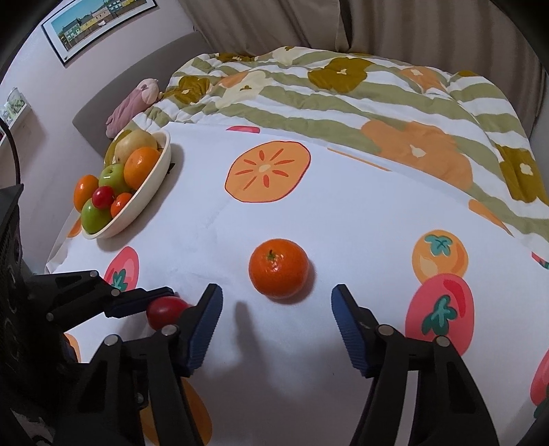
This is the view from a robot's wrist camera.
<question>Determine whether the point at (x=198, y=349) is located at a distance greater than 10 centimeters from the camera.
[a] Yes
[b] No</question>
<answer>[b] No</answer>
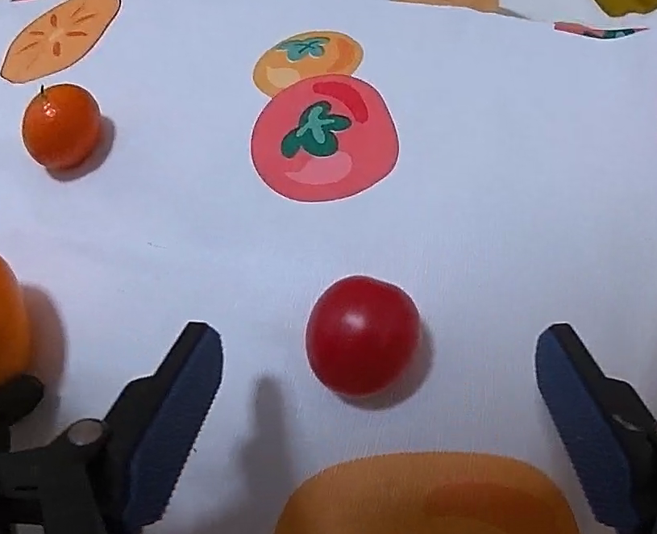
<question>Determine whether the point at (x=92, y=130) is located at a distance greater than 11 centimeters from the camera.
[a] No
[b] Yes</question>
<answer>[b] Yes</answer>
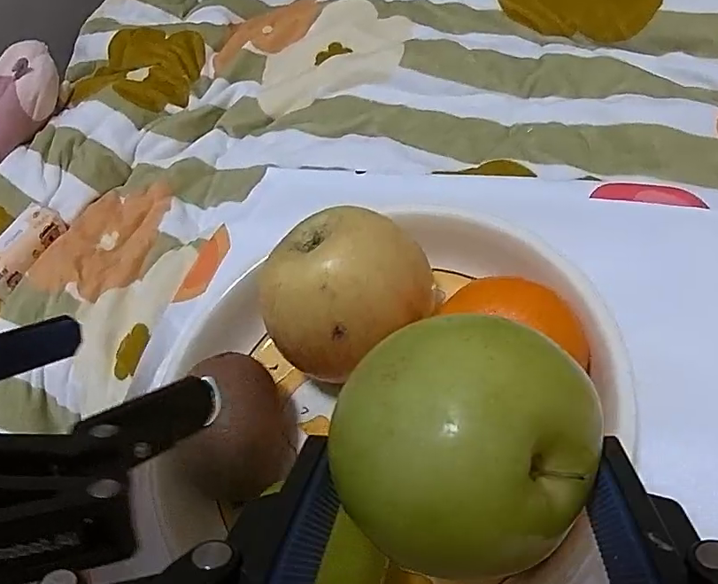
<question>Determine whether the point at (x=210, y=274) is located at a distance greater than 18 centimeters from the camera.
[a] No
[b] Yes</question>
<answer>[b] Yes</answer>
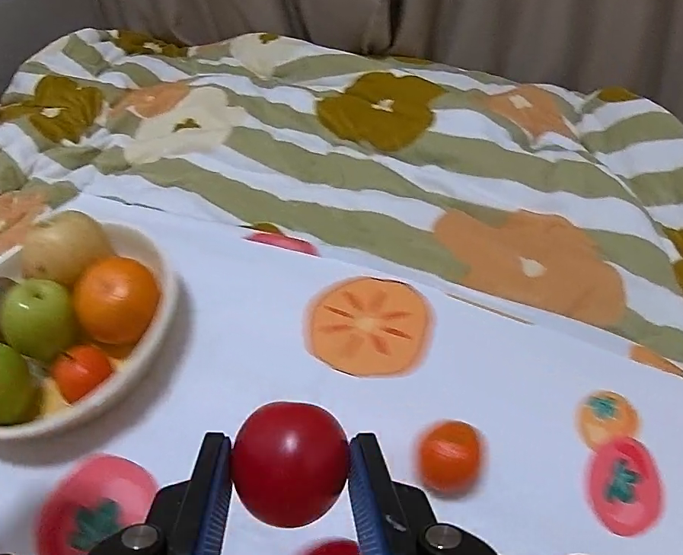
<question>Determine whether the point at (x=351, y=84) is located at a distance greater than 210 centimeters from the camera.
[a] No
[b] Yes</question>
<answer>[a] No</answer>
